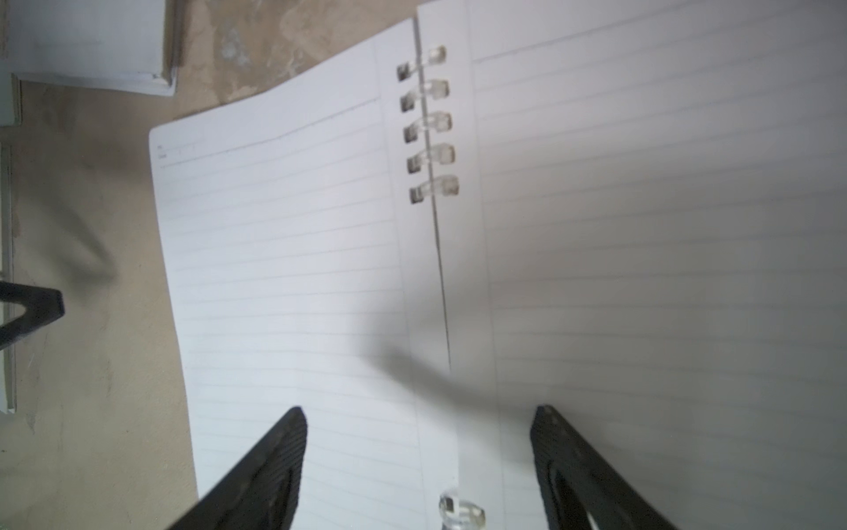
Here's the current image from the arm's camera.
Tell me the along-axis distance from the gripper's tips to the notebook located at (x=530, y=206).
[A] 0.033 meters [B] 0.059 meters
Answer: [A] 0.033 meters
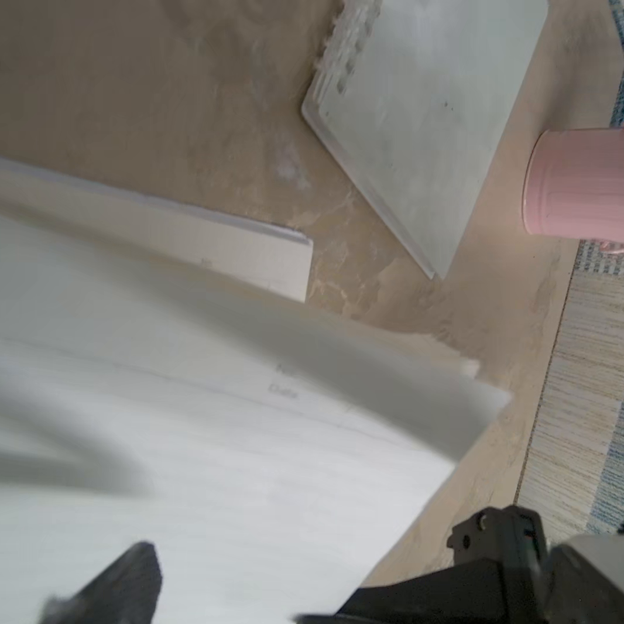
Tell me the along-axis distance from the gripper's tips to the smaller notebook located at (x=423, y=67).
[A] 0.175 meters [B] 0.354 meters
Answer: [A] 0.175 meters
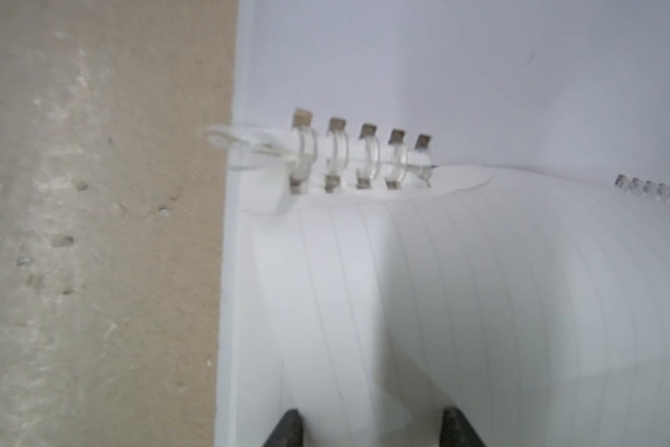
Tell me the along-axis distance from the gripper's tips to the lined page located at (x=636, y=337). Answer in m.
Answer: 0.016 meters.
